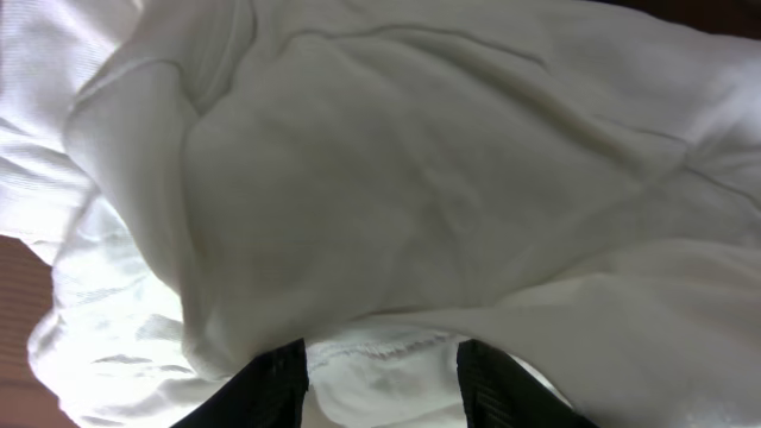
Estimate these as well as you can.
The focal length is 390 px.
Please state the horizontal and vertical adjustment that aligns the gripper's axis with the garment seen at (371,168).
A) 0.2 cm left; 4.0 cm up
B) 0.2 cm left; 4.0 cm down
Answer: A) 0.2 cm left; 4.0 cm up
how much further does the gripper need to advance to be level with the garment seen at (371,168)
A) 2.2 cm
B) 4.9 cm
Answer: A) 2.2 cm
